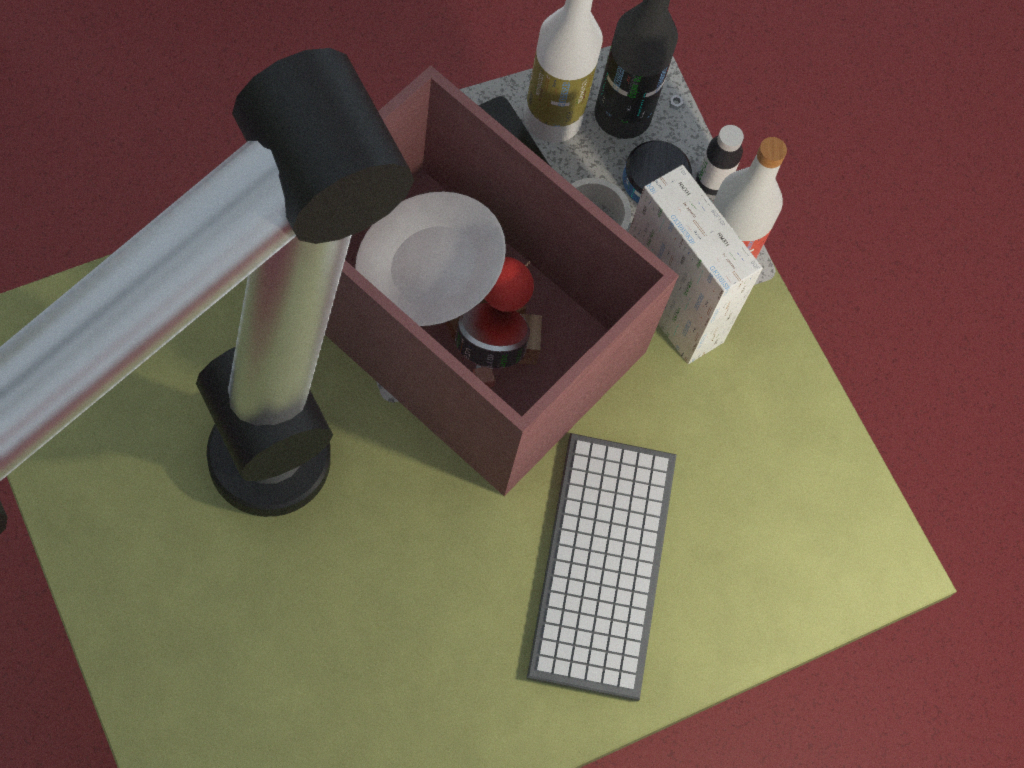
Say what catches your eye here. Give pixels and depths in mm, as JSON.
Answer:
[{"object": "box", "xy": [696, 261], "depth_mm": 1954}, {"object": "keyboard", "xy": [602, 568], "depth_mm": 2007}]

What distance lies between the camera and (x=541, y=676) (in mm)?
1953

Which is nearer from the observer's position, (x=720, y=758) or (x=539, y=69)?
(x=539, y=69)

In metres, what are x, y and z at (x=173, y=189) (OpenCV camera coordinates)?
(-0.565, -0.325, 2.886)

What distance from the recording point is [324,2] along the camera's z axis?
3.050 metres

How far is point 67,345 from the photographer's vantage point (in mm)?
1382

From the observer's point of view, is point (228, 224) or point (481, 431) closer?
point (228, 224)

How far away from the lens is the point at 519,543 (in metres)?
2.023

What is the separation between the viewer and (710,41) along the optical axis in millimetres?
3096

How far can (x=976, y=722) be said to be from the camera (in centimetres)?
267.5

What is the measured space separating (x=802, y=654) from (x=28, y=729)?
118.8cm

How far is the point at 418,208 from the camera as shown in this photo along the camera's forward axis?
206.5 centimetres

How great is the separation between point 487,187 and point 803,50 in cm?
121.2

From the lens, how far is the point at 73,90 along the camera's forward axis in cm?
293.8

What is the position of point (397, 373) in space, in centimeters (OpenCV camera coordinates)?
(-13.3, -1.2, 200.3)

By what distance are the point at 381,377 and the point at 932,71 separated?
1.505 meters

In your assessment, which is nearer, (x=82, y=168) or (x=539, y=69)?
(x=539, y=69)

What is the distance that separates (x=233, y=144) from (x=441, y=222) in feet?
3.201
